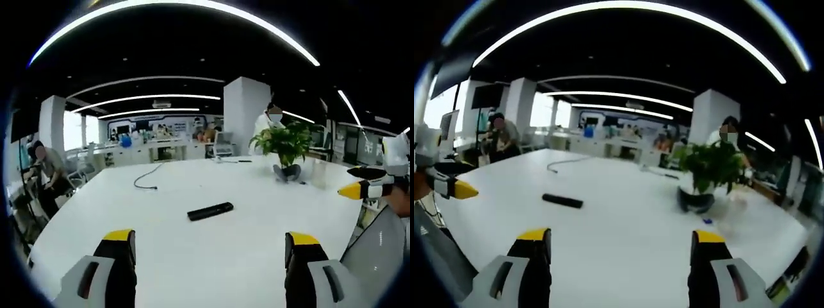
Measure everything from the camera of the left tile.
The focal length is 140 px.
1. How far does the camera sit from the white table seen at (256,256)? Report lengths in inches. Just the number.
9.0
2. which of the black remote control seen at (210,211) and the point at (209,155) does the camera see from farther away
point at (209,155)
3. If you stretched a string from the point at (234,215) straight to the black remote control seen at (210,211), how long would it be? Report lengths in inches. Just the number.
2.9
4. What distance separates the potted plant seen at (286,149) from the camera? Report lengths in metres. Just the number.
0.670
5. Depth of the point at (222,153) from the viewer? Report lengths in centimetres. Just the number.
298.6
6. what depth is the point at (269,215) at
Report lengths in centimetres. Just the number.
37.9
